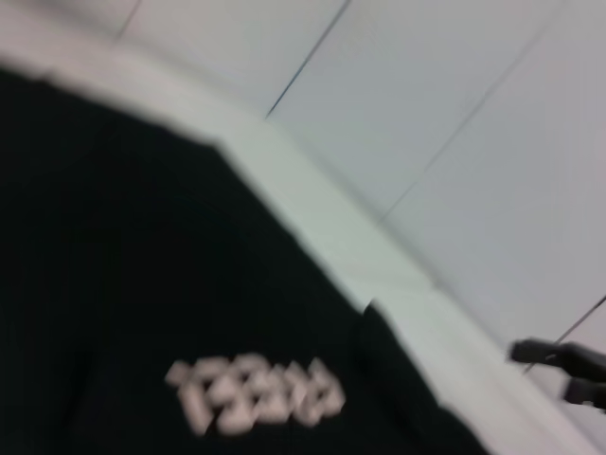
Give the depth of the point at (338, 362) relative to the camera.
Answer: about 510 mm
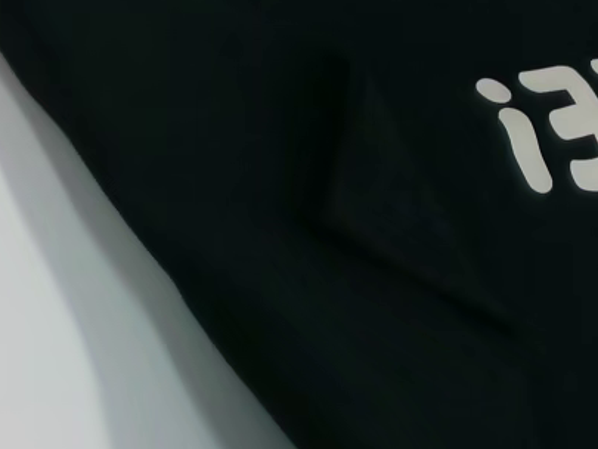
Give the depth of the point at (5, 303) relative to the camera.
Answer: about 214 mm
